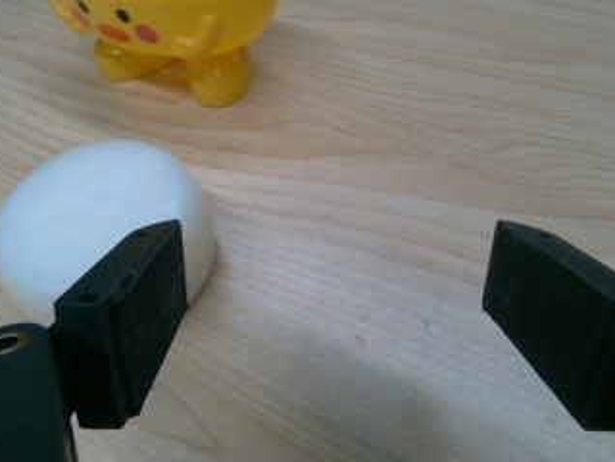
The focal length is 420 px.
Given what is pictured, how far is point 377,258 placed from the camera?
154 mm

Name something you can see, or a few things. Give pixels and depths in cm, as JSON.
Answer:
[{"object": "bowl", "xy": [173, 37], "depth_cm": 17.1}]

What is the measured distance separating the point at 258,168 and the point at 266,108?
3.9 cm

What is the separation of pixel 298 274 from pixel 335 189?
4.2 cm

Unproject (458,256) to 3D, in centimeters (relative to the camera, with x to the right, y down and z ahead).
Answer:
(5.5, 1.0, 15.3)

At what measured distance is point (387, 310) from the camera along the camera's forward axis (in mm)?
143

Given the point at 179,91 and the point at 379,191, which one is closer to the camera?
the point at 379,191

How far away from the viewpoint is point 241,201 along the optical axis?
17.2cm

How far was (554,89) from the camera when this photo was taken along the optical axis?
0.20 m

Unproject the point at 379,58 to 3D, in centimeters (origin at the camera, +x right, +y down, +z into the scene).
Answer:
(3.8, -9.2, 22.3)

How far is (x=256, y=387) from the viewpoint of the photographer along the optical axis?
0.426 feet

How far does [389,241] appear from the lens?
15.8 centimetres

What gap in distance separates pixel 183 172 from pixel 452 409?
0.11 meters

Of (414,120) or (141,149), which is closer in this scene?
(141,149)

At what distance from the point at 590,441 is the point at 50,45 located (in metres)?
0.32

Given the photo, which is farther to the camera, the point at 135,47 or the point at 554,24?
the point at 554,24

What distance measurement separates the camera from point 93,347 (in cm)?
6.4

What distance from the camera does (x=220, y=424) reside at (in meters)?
0.12
